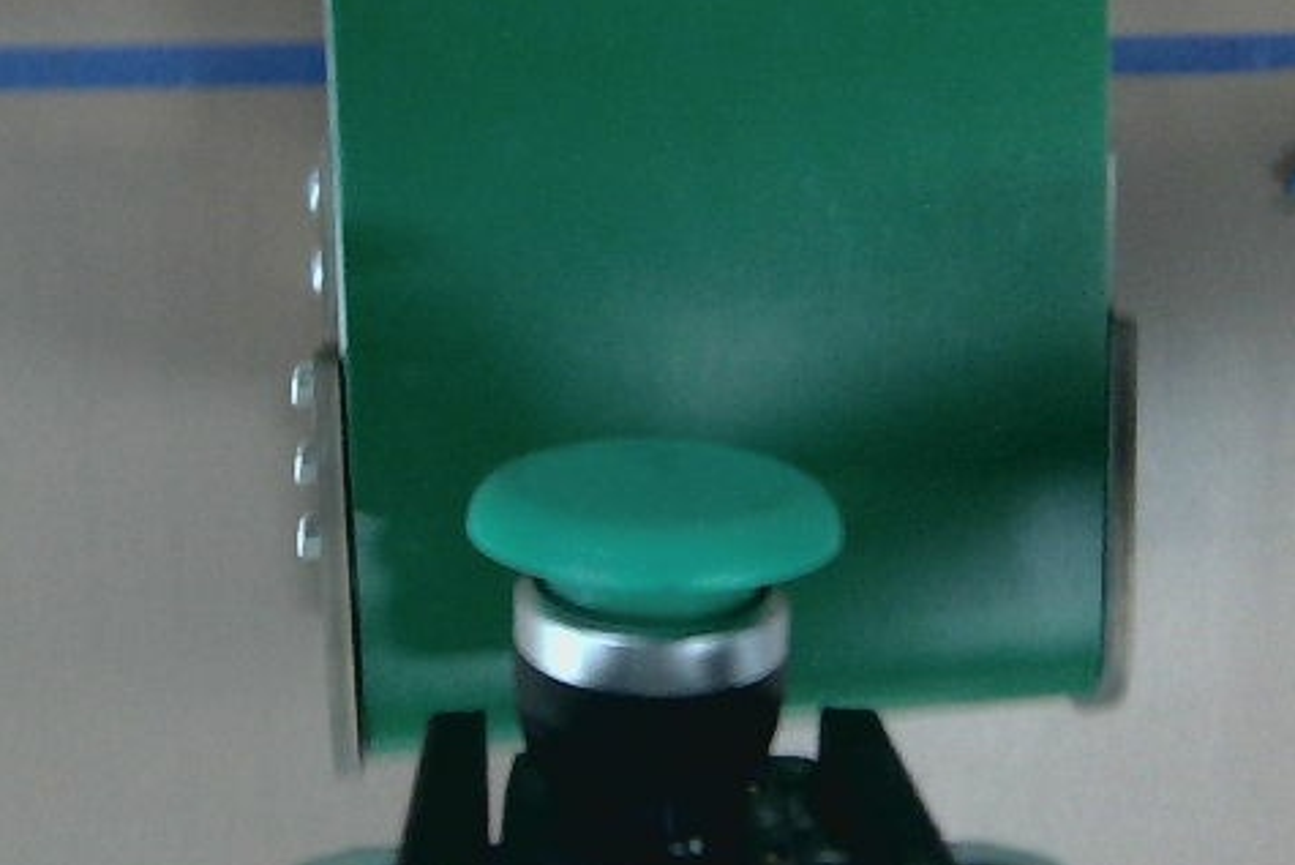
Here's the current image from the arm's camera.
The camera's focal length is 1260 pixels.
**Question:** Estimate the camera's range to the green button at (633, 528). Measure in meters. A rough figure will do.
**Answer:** 0.13 m

